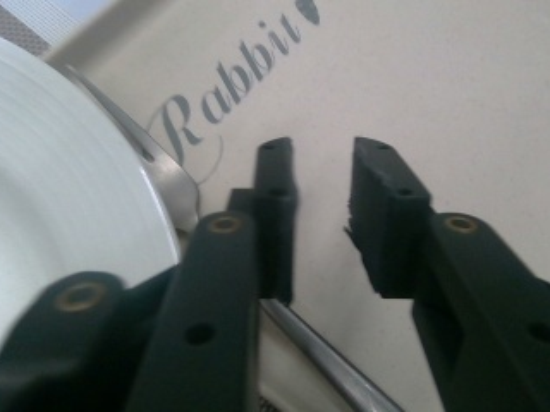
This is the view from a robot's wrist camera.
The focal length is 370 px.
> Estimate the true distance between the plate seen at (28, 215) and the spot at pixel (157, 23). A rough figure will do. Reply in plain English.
The plate seen at (28, 215) and the spot at pixel (157, 23) are 9 centimeters apart.
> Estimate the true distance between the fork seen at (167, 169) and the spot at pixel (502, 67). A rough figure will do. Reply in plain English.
The fork seen at (167, 169) and the spot at pixel (502, 67) are 15 centimeters apart.
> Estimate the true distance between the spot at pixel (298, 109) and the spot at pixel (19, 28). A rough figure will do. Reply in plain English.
The spot at pixel (298, 109) and the spot at pixel (19, 28) are 11 centimeters apart.
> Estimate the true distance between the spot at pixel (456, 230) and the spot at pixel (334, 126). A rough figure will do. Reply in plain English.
The spot at pixel (456, 230) and the spot at pixel (334, 126) are 8 centimeters apart.
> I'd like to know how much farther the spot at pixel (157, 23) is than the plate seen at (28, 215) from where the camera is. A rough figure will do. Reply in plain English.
The depth of the spot at pixel (157, 23) minus the depth of the plate seen at (28, 215) comes out to 4 centimeters.
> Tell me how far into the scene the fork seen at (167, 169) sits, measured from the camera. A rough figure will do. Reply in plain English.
Along the camera's viewing axis, the fork seen at (167, 169) is 14 centimeters out.
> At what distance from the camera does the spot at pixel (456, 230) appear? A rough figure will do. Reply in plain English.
The spot at pixel (456, 230) is at a depth of 7 centimeters.
